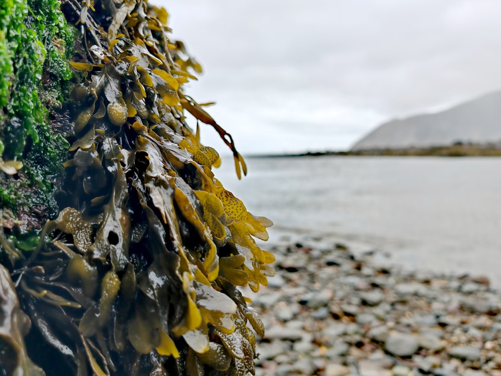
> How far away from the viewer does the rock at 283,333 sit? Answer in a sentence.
It's roughly 4.5 feet from the lens.
